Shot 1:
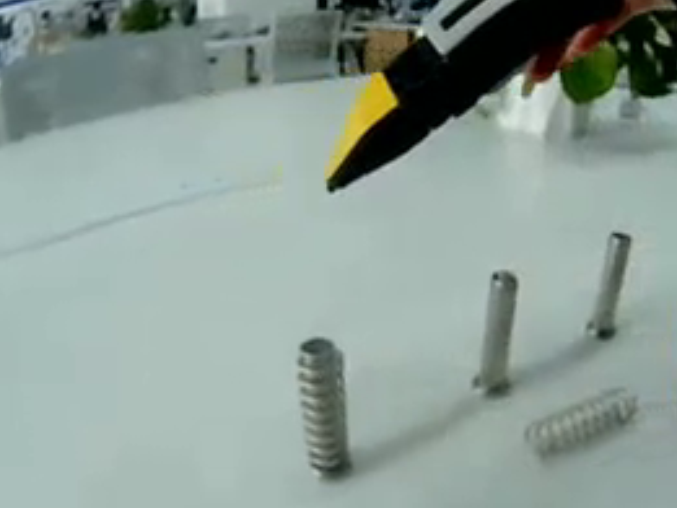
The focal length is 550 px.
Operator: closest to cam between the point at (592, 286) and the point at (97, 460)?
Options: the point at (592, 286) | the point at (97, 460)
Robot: the point at (97, 460)
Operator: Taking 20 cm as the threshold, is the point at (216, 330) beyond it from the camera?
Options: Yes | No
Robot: Yes
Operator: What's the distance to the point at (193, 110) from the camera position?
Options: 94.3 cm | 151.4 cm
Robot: 94.3 cm
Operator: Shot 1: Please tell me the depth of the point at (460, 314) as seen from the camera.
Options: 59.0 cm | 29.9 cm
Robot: 29.9 cm
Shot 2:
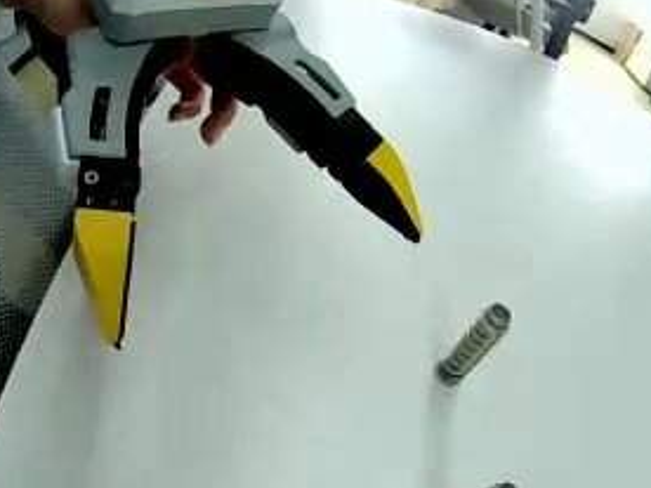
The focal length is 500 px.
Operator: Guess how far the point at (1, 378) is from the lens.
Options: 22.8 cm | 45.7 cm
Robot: 22.8 cm
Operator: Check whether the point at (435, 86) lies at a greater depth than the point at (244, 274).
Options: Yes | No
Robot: Yes
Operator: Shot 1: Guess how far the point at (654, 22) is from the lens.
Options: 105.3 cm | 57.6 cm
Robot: 57.6 cm
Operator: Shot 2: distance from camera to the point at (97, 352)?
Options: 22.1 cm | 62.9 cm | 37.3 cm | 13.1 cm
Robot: 22.1 cm
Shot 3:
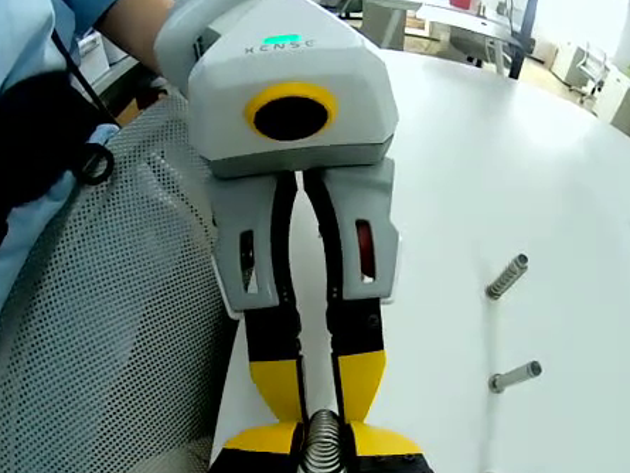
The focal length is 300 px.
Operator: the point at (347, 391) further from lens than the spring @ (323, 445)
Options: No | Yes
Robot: Yes
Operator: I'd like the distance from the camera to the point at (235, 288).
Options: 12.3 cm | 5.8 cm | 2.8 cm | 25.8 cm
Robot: 12.3 cm
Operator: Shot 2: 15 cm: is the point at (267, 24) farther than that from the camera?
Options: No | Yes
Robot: Yes
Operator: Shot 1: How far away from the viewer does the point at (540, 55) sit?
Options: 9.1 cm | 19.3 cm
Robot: 19.3 cm
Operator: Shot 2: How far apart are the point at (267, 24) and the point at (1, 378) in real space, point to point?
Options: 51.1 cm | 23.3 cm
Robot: 23.3 cm
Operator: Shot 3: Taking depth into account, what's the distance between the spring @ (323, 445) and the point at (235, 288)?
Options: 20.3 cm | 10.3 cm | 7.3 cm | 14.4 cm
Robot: 7.3 cm
